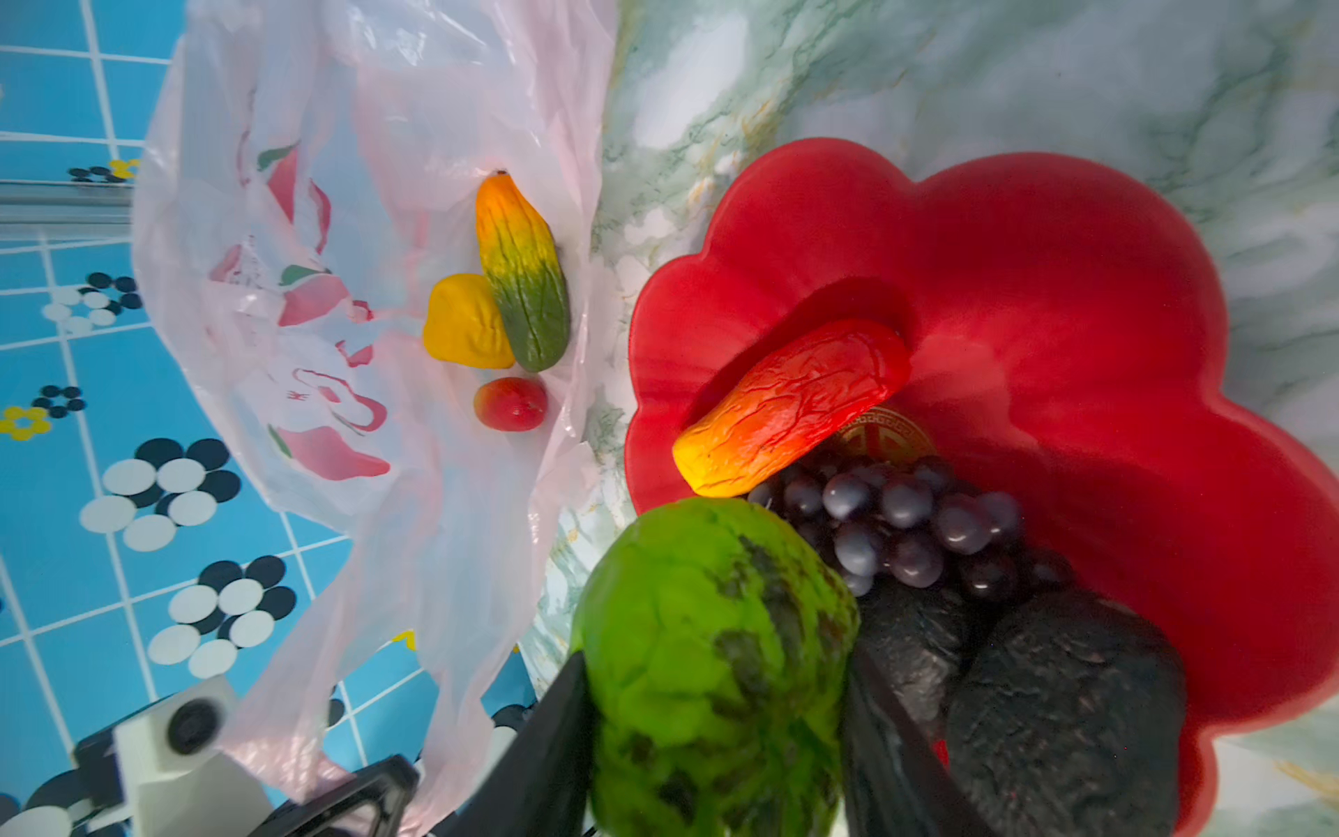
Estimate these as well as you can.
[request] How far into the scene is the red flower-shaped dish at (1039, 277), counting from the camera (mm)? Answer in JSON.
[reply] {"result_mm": 137}
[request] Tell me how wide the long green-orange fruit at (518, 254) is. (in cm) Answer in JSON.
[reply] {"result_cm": 5.0}
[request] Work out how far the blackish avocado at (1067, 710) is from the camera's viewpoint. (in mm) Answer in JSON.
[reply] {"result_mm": 124}
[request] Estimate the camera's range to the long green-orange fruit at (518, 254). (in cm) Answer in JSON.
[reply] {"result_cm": 32.4}
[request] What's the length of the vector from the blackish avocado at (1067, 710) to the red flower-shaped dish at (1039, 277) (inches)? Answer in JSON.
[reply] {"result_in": 4.4}
